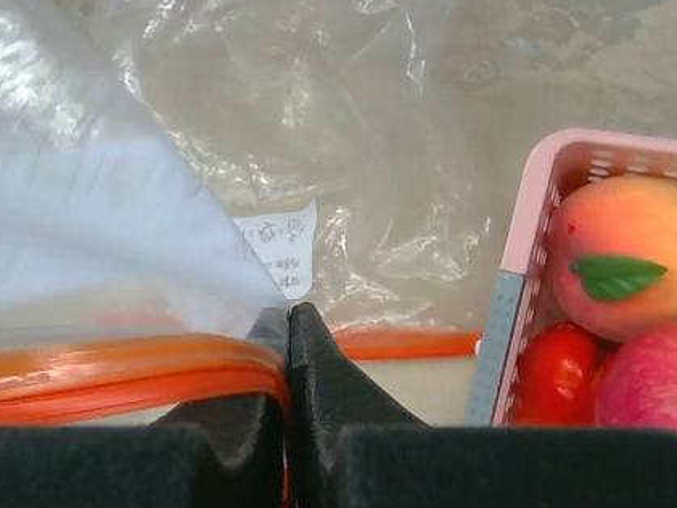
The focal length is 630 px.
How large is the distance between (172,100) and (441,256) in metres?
0.21

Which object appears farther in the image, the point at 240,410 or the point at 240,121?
the point at 240,121

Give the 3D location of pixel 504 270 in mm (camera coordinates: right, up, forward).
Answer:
(70, -7, 273)

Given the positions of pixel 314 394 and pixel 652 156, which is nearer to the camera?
pixel 314 394

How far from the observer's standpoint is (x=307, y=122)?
1.310 feet

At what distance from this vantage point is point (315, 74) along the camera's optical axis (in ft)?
1.31

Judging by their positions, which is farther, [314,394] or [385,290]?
[385,290]

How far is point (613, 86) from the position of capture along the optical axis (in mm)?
345

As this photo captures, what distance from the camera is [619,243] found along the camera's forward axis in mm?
264

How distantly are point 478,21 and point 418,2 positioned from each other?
0.04 m

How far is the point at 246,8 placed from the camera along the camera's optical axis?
0.42 m

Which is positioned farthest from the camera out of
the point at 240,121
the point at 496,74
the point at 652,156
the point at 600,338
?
the point at 240,121

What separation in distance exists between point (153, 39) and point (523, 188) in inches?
11.48

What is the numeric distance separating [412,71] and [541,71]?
0.07m

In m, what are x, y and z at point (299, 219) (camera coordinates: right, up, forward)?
(-0.025, 0.022, 0.396)

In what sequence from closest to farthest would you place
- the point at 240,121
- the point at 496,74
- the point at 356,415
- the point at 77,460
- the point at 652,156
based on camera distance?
the point at 77,460
the point at 356,415
the point at 652,156
the point at 496,74
the point at 240,121

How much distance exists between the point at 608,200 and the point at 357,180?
153 mm

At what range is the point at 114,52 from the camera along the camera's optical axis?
1.430 ft

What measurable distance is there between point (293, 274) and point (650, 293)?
0.20 m

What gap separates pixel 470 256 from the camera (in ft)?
1.18

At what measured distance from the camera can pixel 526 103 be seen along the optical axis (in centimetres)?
35.8

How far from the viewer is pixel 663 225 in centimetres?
26.0

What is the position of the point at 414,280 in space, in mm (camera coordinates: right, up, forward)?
(43, -15, 370)
